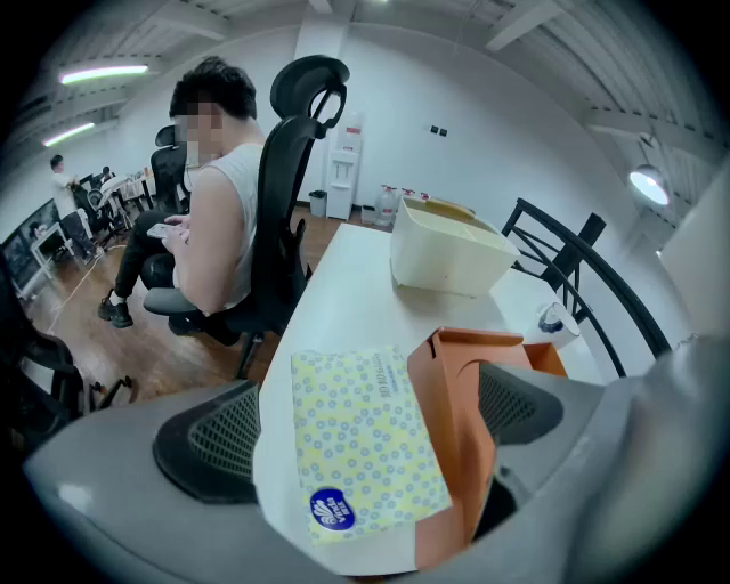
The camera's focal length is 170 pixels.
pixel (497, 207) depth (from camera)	171.3 centimeters
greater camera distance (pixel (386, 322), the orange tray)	Pixel (386, 322)
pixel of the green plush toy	Green plush toy not found
